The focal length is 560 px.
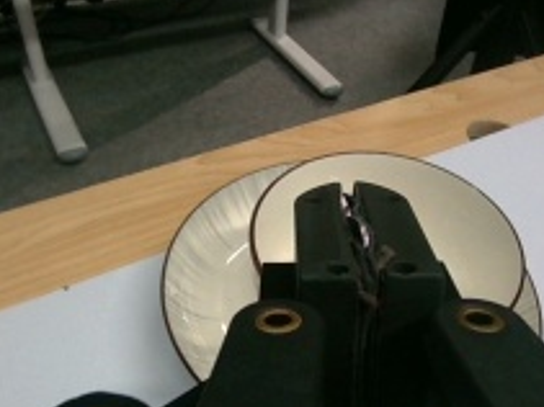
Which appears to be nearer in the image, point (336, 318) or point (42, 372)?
point (336, 318)

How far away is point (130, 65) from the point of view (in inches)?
67.24

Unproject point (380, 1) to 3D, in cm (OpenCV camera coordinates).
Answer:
(41.9, -77.9, 214.5)

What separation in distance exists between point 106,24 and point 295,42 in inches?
25.82

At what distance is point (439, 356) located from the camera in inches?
2.80

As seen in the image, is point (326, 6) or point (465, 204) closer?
point (465, 204)

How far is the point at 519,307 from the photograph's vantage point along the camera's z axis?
26.0cm

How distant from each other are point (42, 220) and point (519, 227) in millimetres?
302

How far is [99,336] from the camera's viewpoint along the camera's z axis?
0.902ft

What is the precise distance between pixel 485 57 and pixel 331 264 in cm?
159.2

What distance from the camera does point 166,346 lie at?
0.893ft

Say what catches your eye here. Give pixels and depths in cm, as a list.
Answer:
- plate (212, 274): 28.8 cm
- bowl (457, 220): 25.7 cm

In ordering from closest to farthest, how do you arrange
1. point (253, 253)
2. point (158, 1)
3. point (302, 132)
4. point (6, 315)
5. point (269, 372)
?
1. point (269, 372)
2. point (253, 253)
3. point (6, 315)
4. point (302, 132)
5. point (158, 1)

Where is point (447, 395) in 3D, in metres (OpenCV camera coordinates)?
(0.022, 0.024, 0.068)

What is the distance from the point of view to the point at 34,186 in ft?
4.252

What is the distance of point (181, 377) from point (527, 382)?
220 millimetres

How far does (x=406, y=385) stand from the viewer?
8.3 cm

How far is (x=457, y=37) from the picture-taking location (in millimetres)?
1518
